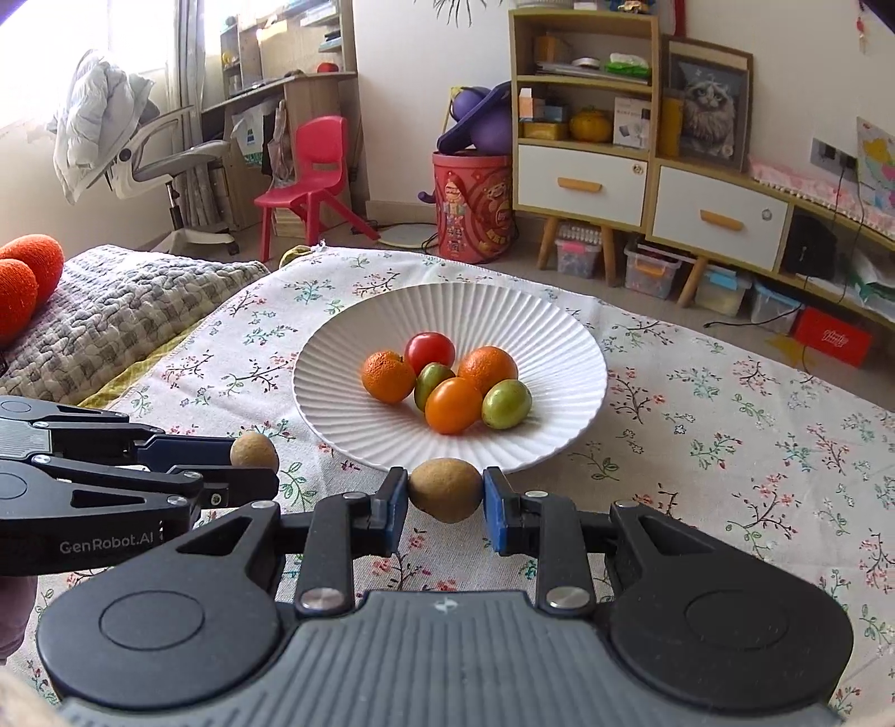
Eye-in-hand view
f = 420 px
* **estimated depth of the green fruit at (508, 402):** 24.1 centimeters
* **width of the green fruit at (508, 402):** 3.3 centimeters
* **distance camera to the red tomato at (427, 347):** 29.7 centimeters
* **the small orange at (386, 377) est. width:** 3.6 centimeters
